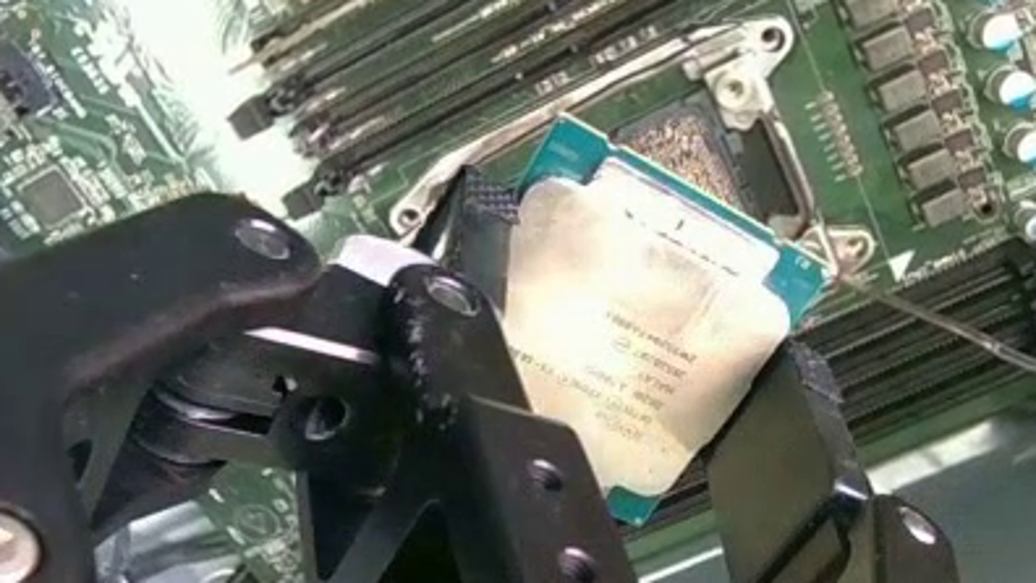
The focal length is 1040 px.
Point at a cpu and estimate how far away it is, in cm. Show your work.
Position in the image: (644, 335)
Edge pixels: (513, 225), (736, 402)
Span in the image = √((736 - 513)² + (402 - 225)²) = 285 px
True span ≈ 4.3 cm
Distance from the camera = focal length × true span / span in the image = 1040 × 4.3 / 285 = 15.7 cm
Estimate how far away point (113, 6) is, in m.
0.229
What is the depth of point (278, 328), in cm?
10.5
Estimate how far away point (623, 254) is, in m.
0.145
